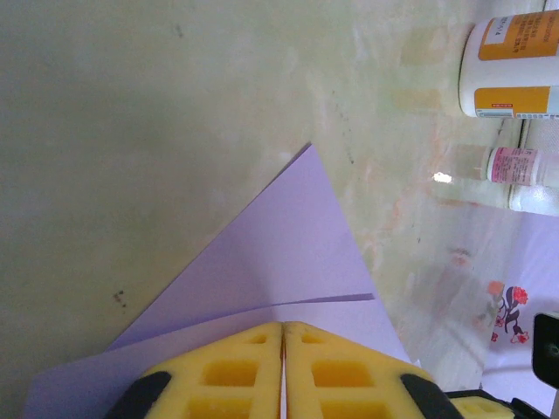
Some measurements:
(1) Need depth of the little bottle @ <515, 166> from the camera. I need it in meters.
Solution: 0.263
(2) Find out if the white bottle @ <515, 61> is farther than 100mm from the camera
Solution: Yes
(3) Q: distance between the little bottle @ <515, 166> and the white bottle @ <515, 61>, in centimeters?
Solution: 13.1
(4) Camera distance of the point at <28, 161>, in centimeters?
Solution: 4.7
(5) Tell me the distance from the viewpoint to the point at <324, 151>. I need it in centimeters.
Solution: 10.0
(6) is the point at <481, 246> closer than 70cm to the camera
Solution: Yes
